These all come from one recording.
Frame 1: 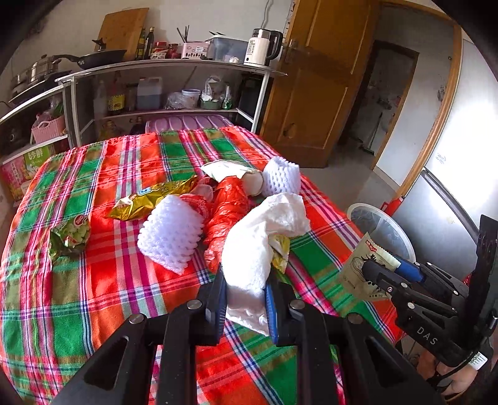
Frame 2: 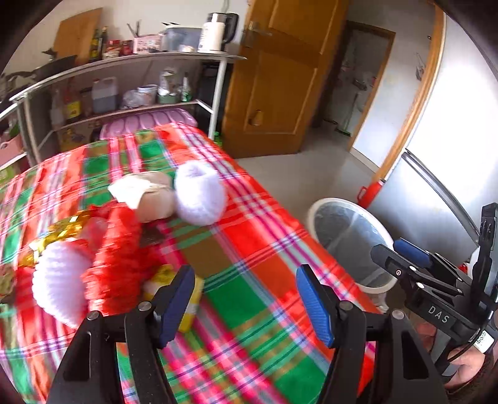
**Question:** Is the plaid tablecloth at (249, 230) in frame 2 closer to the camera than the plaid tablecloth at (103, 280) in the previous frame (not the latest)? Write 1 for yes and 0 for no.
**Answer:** 0

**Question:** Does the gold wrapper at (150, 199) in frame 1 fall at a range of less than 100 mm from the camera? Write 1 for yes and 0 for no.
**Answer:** 0

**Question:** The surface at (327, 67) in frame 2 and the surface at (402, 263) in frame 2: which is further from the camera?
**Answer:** the surface at (327, 67) in frame 2

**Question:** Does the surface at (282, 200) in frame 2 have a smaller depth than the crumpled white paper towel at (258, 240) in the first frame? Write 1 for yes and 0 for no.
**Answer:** 0

